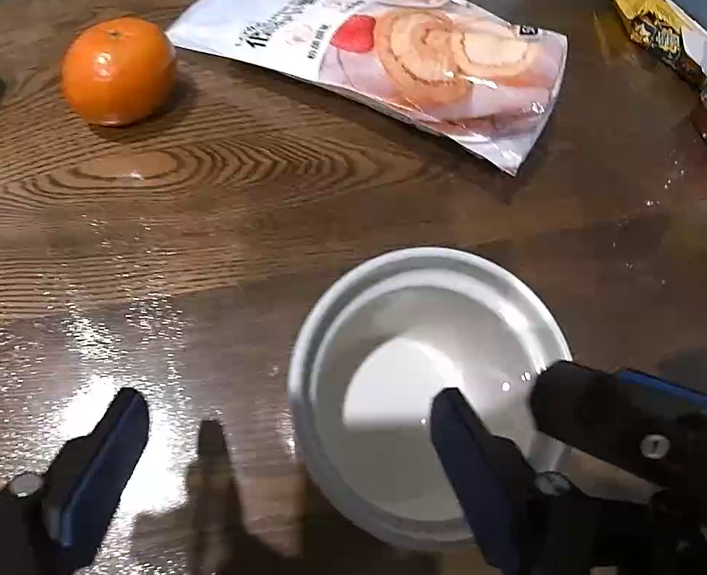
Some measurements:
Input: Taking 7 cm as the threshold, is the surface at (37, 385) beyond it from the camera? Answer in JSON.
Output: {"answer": true}
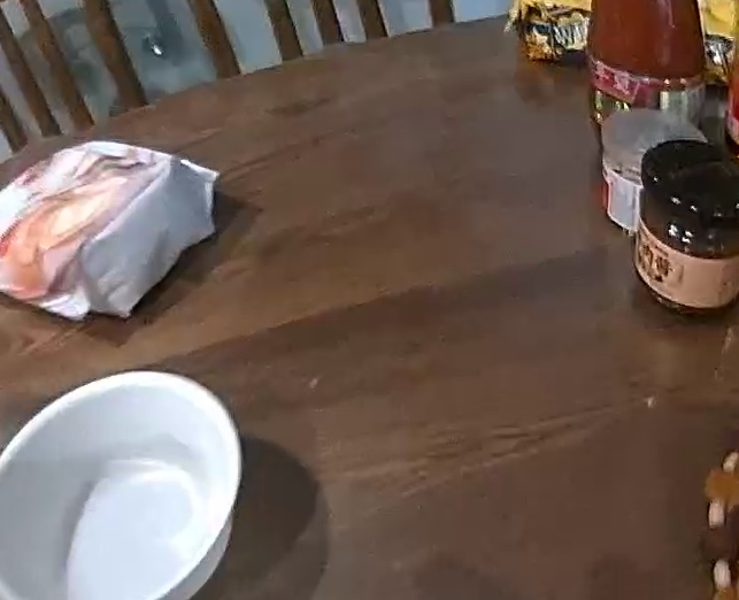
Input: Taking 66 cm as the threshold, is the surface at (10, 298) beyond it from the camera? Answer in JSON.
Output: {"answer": false}
